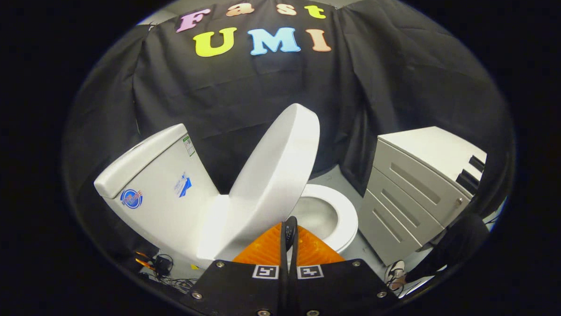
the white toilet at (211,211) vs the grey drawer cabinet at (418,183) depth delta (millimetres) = 137
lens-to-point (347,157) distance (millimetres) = 1203
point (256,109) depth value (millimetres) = 952
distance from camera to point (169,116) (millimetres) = 813
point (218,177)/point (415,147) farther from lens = point (218,177)
